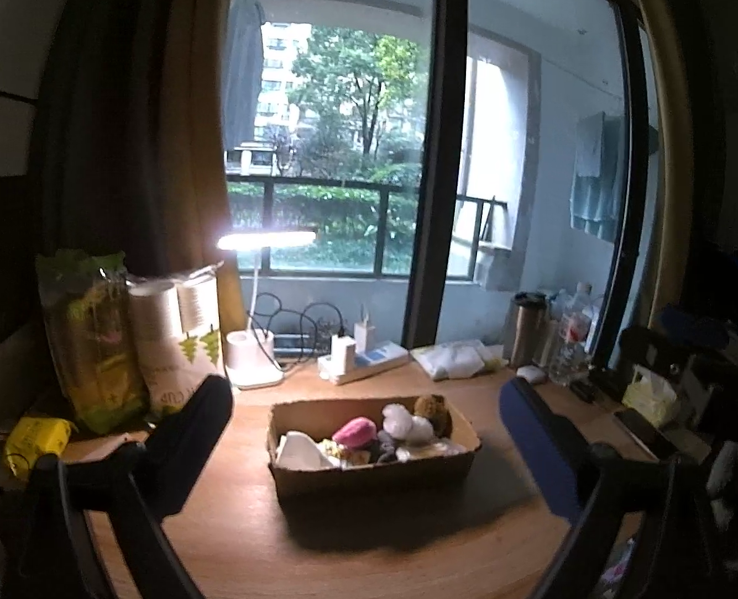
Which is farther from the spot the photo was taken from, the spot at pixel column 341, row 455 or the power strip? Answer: the power strip
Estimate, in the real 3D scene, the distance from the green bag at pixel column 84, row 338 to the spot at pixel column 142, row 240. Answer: 21.1 cm
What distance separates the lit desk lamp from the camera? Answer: 60.0 cm
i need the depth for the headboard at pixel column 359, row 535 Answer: not found
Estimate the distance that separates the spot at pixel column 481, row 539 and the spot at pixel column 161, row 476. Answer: 39.3 cm
